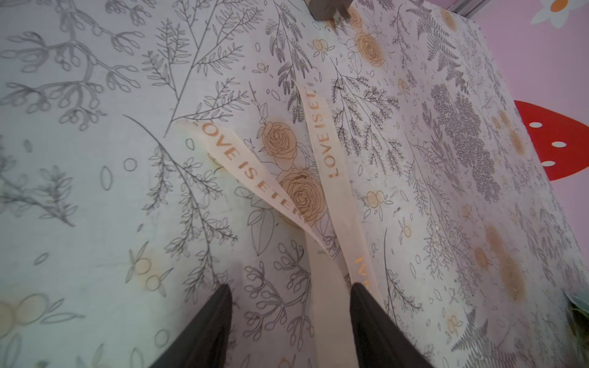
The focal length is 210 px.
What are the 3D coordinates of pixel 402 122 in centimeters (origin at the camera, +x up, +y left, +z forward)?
(5.4, -11.6, 21.4)

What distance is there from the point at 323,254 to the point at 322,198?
36 millimetres

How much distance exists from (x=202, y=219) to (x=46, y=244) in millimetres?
61

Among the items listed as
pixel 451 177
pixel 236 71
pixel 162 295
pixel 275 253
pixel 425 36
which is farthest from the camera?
pixel 425 36

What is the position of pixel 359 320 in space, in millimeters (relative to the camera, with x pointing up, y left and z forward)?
(-53, -27, 82)

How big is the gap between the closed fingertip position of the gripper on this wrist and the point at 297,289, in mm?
33

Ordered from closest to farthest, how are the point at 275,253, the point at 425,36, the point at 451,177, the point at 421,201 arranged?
the point at 275,253, the point at 421,201, the point at 451,177, the point at 425,36

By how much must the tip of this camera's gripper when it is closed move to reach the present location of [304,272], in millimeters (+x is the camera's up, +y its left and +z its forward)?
(-4, -9, 35)

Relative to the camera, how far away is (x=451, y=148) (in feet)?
0.792

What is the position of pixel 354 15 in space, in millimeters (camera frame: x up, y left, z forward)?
(168, -71, 228)

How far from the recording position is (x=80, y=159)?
98 mm

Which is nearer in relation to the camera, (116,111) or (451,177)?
(116,111)

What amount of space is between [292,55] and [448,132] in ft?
0.675

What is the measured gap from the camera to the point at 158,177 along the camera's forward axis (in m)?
0.110

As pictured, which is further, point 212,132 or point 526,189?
point 526,189

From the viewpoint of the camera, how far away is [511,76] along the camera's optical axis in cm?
39.5

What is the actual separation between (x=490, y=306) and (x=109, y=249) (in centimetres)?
30.4

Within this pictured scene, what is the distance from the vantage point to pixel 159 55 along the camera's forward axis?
0.127 metres

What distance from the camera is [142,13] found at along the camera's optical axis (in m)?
0.129

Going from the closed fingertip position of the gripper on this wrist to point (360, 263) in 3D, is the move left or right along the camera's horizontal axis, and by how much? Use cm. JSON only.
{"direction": "right", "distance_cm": 5.0}

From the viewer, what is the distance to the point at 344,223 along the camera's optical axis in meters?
0.151

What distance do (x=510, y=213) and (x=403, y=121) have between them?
192 mm

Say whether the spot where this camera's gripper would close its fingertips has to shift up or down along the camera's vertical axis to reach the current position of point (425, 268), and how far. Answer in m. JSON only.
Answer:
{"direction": "down", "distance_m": 0.020}

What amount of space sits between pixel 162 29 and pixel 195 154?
81mm

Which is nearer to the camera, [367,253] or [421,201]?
[367,253]

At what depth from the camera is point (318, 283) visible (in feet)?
0.431

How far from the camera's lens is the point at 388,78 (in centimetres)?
22.4
